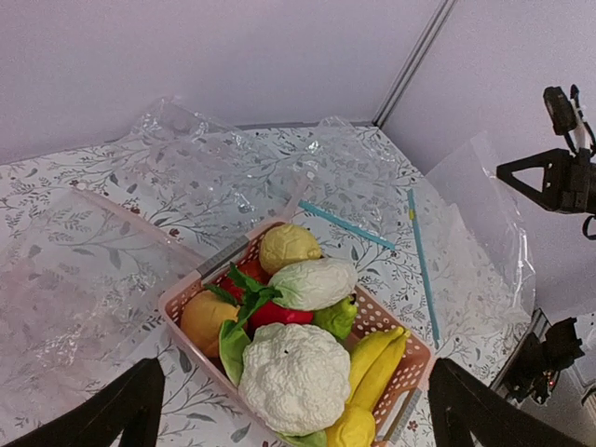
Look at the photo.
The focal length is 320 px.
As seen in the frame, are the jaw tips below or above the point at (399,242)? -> The jaw tips appear below the point at (399,242) in the frame.
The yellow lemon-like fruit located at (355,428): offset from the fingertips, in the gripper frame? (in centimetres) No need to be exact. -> 6 centimetres to the right, 22 centimetres down and 9 centimetres forward.
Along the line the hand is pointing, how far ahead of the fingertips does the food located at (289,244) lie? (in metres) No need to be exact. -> 0.25 metres.
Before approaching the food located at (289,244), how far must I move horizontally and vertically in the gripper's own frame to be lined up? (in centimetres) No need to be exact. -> 1 centimetre to the left and 9 centimetres down.
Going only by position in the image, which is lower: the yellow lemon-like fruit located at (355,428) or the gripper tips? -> In the image, the yellow lemon-like fruit located at (355,428) appears lower than the gripper tips.
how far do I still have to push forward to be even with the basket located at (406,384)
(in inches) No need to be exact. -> 7 inches.
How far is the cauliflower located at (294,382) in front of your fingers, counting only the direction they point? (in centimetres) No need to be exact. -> 10 centimetres.
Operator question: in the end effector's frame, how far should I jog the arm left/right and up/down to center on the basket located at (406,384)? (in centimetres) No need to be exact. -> 14 centimetres to the right and 26 centimetres down.
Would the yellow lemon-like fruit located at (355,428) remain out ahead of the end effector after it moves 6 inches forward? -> No.
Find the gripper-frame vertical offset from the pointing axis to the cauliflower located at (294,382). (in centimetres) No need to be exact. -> 14 centimetres down.
